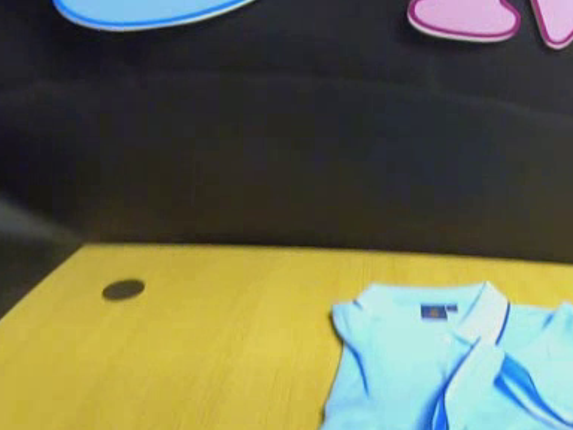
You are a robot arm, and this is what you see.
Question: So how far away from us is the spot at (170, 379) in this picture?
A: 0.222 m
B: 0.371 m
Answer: B

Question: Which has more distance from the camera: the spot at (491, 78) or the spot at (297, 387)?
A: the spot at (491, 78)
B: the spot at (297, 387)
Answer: A

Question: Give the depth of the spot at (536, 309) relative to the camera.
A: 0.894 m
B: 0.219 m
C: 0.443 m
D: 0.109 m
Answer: C

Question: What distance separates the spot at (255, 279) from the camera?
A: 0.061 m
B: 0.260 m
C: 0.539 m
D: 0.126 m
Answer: C

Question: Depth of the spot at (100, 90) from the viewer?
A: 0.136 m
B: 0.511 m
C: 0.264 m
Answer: B

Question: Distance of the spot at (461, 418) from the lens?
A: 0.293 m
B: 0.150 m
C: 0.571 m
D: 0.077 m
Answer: A

